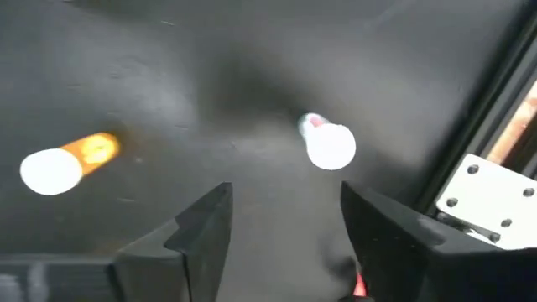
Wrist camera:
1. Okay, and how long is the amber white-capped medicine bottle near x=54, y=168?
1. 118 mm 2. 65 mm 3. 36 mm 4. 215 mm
2
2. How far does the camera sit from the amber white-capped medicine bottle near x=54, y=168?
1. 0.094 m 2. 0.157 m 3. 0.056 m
2
